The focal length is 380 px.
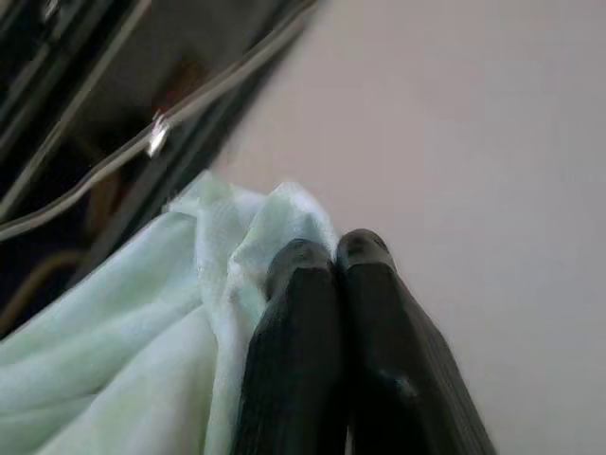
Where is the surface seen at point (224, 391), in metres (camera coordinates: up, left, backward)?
(-0.030, 0.014, -0.068)

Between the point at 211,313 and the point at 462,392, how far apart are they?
5.3cm

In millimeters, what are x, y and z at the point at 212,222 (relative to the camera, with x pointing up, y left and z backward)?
(0, 24, -101)

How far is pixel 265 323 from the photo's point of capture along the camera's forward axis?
65mm

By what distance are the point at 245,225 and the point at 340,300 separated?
0.04 metres

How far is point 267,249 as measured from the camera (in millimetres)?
95

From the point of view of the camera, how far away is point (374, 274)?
7.1 centimetres

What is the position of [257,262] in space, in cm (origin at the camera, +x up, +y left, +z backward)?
(-0.9, 1.1, -9.2)

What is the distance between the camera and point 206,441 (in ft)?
0.21

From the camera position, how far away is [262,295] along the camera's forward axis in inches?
3.21

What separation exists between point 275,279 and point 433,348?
0.03 meters

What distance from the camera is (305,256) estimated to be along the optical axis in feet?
0.26

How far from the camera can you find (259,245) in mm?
96

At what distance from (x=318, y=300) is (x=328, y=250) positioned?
0.02 meters

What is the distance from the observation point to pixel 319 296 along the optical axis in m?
0.07

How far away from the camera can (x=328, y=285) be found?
0.07 m

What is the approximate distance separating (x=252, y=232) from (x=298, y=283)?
3.4 centimetres
